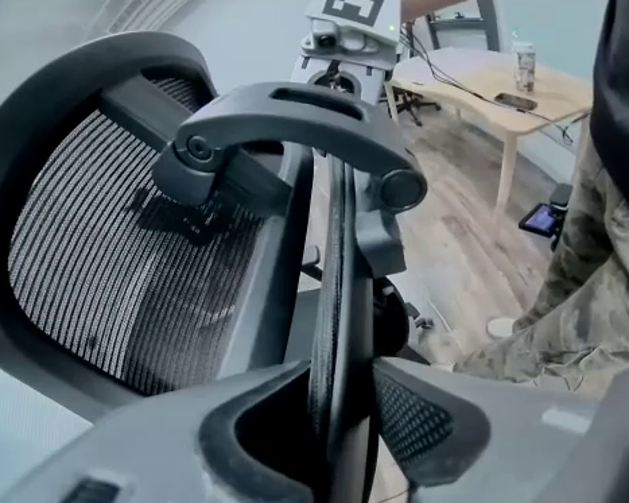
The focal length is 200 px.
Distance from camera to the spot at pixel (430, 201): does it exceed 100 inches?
no
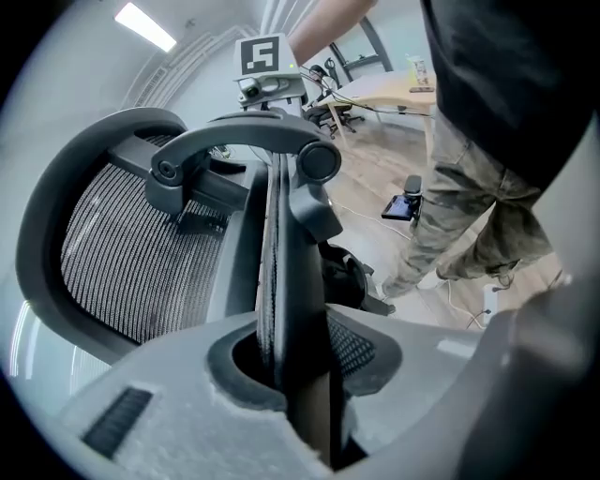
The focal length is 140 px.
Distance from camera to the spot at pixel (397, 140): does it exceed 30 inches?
yes
